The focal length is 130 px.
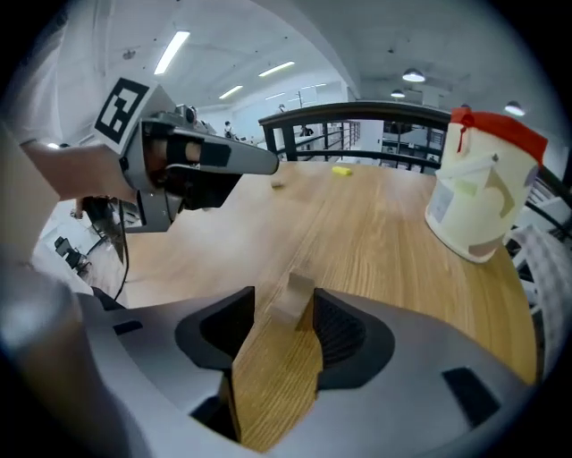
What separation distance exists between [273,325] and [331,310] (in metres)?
0.098

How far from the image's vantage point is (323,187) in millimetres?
382

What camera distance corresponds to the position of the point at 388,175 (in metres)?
0.391

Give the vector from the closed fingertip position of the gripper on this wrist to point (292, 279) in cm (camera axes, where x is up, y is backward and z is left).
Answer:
(-2.0, -6.7, -2.1)

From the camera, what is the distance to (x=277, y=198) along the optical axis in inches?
14.68

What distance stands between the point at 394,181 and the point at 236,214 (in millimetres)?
498

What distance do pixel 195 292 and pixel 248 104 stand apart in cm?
671.7

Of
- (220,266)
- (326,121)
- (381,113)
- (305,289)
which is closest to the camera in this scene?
(305,289)

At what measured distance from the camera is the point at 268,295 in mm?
164

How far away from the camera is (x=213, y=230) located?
30.3 centimetres

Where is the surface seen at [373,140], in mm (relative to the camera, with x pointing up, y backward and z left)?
(3820, -4907, -4126)

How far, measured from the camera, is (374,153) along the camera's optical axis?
1.753 feet

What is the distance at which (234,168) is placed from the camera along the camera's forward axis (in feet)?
0.357

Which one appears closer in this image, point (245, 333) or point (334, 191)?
point (245, 333)

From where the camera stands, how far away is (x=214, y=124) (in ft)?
15.104

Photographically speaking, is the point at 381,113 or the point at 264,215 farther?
the point at 381,113

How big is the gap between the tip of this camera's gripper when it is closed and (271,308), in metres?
0.066

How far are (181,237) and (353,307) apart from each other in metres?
0.382

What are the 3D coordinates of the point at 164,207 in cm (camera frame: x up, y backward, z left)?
(1.7, -11.3, 12.1)

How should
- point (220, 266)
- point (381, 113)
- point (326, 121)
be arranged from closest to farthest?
point (220, 266)
point (381, 113)
point (326, 121)

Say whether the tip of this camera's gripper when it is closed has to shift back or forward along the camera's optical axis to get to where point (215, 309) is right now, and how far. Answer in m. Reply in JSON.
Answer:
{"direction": "back", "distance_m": 0.048}

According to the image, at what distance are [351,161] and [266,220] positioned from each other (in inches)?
132.96

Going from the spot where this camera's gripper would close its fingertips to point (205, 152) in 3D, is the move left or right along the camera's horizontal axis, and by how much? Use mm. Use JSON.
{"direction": "left", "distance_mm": 53}

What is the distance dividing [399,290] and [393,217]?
16.3cm

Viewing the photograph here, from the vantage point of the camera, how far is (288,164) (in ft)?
2.126

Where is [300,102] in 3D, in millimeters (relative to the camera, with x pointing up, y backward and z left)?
(4242, -3729, -632)
